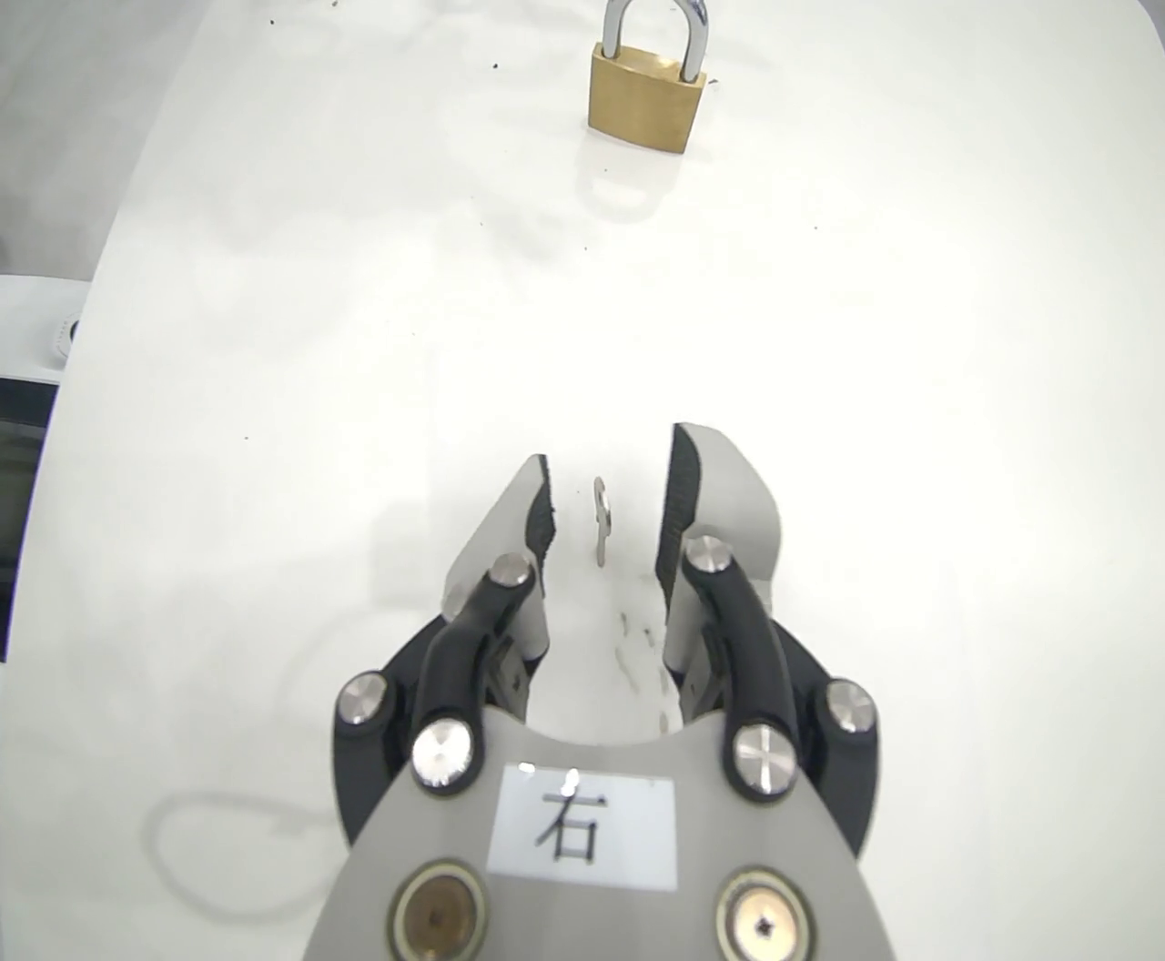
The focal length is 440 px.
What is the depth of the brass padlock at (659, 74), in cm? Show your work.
True size ≈ 4.6 cm
Opposite edges: (591, 70), (705, 77)
Size in the image = √((705 − 591)² + (77 − 70)²) = 114 px
Depth = focal length × true size ÷ size in the image = 440 × 4.6 ÷ 114 = 17.8 cm
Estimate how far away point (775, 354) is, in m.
0.174
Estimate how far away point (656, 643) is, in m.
0.151
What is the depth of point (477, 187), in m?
0.183
